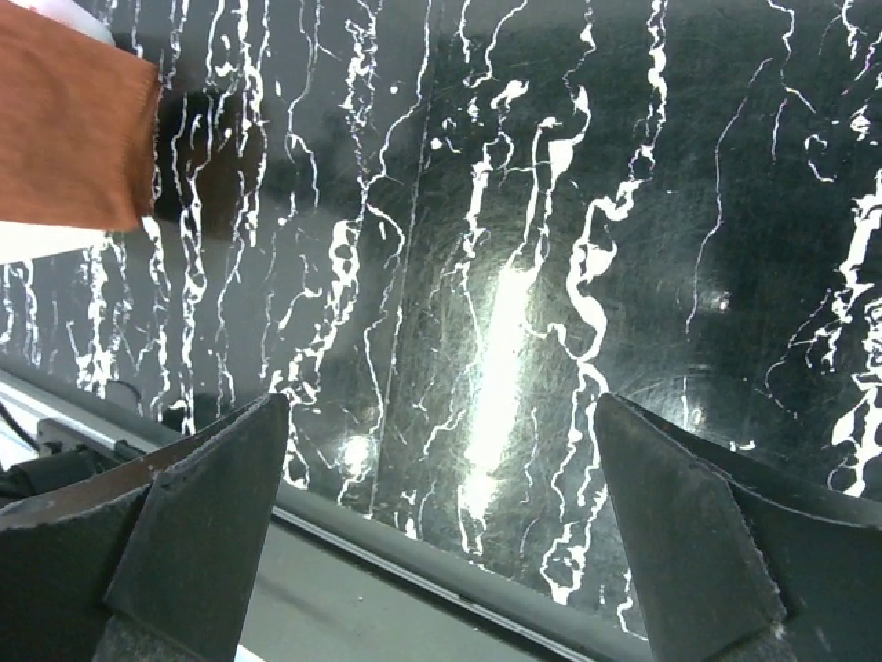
How far in the gripper's pointing direction does the brown towel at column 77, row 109 lie beyond the fingertips? Answer in centimeters. -> 30.9cm
Relative to where the hand is now, is the brown towel left or right? -> Left
